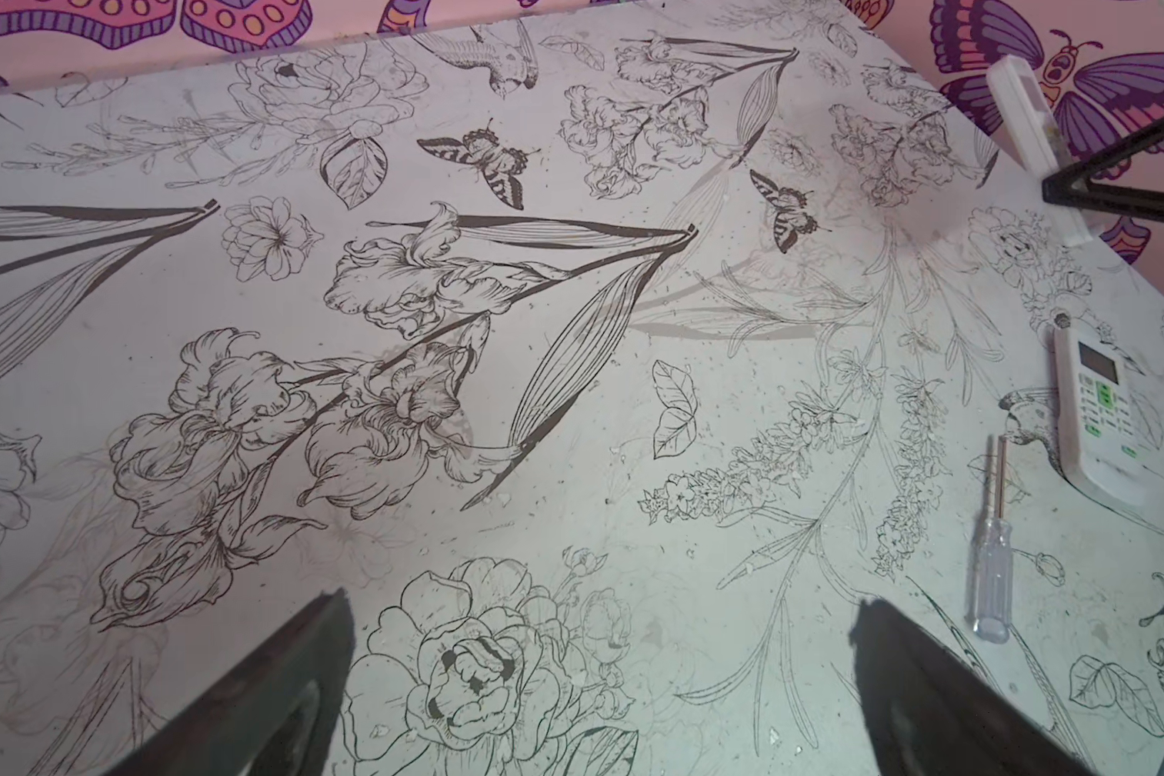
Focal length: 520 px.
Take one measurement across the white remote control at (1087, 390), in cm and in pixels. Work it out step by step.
Real size ~ 14.9 cm
Edges: (1072, 324), (1113, 499)
Size in the image = sqrt((1113 - 1072)**2 + (499 - 324)**2) = 180 px
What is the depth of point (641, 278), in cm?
39.1
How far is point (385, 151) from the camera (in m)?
0.393
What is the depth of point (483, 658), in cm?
25.3
